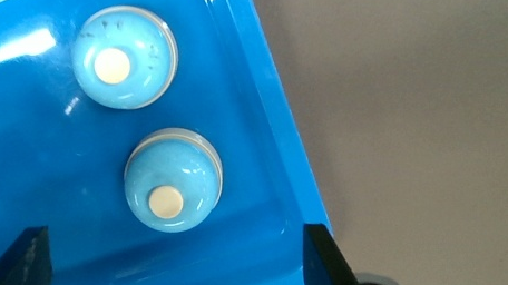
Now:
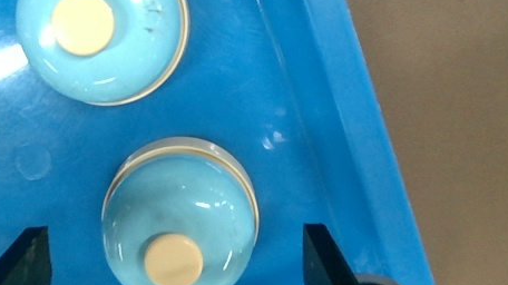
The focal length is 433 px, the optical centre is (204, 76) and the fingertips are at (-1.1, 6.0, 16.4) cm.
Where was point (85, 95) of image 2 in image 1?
[113, 104]
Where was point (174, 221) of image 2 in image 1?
[167, 178]
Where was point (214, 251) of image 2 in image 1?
[190, 196]
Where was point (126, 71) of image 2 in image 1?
[137, 91]
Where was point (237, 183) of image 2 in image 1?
[206, 156]
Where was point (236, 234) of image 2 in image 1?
[205, 187]
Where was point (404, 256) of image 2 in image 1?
[307, 198]
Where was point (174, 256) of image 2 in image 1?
[166, 200]
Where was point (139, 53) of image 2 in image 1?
[145, 81]
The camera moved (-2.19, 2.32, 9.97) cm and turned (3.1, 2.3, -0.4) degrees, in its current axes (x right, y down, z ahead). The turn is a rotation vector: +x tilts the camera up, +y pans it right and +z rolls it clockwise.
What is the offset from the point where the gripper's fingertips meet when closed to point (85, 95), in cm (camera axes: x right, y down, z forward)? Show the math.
Same point in image 1: (113, 104)
Lens distortion: small
Without the rotation = (113, 104) rotated by (-3.1, -2.3, 0.4) degrees = (94, 127)
Parallax in y = 127 − 95 = 32 px
Pixels from centre = 127 − 76 = 51 px
Depth = (focal length × move down − pixels from centre × move ahead) / parallax = (433 × 2.32 − 51 × 9.97) / 32 = (1004.56 − 508.47) / 32 = 496.09 / 32 = 15.5 cm
Right of the camera = (x − centre x) × depth / focal length = (85 − 204) × 15.5 / 433 = -4.3 cm
Down from the camera = (y − centre y) × depth / focal length = (95 − 76) × 15.5 / 433 = 0.7 cm
Offset = (right, down, depth) − fingertips = (-4.3, 0.7, 15.5) − (-1.1, 6.0, 16.4) = (-3.2, -5.3, -0.9) cm
Between the fingers? no
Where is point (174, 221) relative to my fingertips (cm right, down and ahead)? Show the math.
Same point in image 1: (167, 178)
Lens distortion: small
Without the rotation = (167, 178) rotated by (-3.1, -2.3, 0.4) degrees = (148, 203)
Parallax in x = 148 − 174 = -26 px
Pixels from centre = 148 − 204 = -56 px
Depth = (focal length × move right − pixels from centre × move ahead) / parallax = (433 × (-2.19) − (-56) × 9.97) / (-26) = (-948.27 − (-558.32)) / (-26) = -389.95 / (-26) = 15.0 cm
Right of the camera = (x − centre x) × depth / focal length = (174 − 204) × 15.0 / 433 = -1.0 cm
Down from the camera = (y − centre y) × depth / focal length = (221 − 76) × 15.0 / 433 = 5.0 cm
Offset = (right, down, depth) − fingertips = (-1.0, 5.0, 15.0) − (-1.1, 6.0, 16.4) = (0.1, -1.0, -1.4) cm
Between the fingers? maybe
